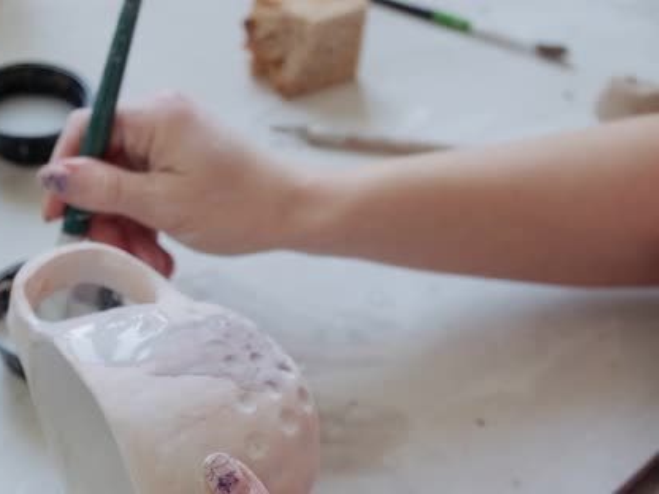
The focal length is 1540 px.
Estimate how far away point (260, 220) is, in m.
0.788
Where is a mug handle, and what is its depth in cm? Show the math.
Position in the image: (86, 273)
Opposite edges: (13, 282), (163, 277)
Size in pixels = √((163 - 13)² + (282 - 277)²) = 150 px
Actual size ≈ 6.9 cm
Distance from the camera = focal length × actual size / size in pixels = 1540 × 6.9 / 150 = 70.8 cm
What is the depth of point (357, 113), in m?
0.950
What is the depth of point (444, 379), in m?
0.792
